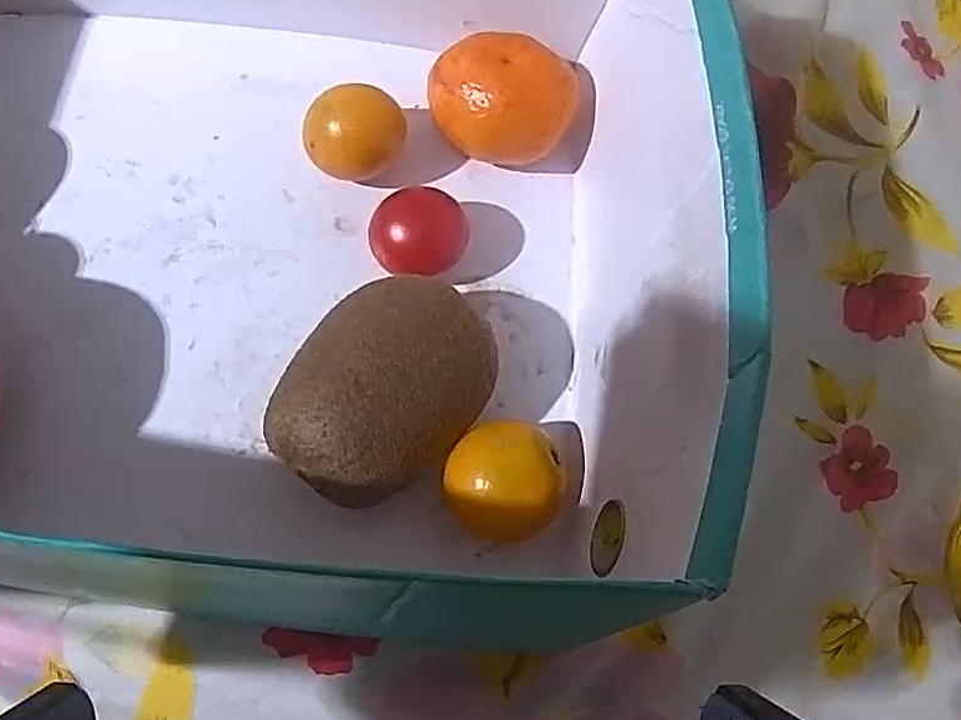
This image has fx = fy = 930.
Is the kiwi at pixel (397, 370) too wide to fit between gripper fingers opened all the way to 4.9 inches?
A) No
B) Yes
A)
For reaching the cherry tomato at pixel (419, 230), does the kiwi go up or down in the picture?
A) up
B) down
A)
